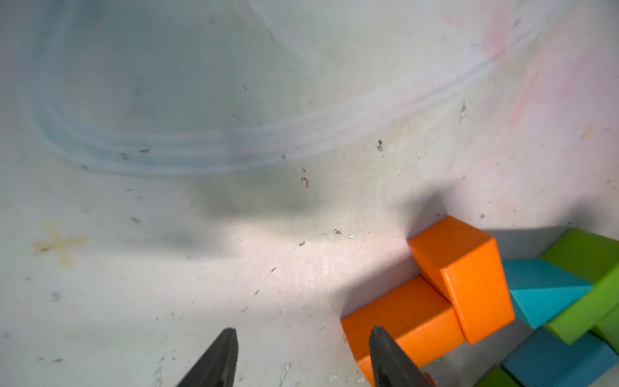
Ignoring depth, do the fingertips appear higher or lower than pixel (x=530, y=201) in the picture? The fingertips are lower in the picture.
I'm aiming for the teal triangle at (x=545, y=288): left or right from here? My answer: right.
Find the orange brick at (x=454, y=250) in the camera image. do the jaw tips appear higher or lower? In the camera image, the jaw tips appear lower than the orange brick at (x=454, y=250).
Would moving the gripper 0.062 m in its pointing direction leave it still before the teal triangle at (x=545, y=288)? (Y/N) N
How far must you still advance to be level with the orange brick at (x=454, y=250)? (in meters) About 0.026 m, forward only.
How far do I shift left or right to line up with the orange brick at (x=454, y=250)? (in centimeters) Roughly 7.7 cm right.
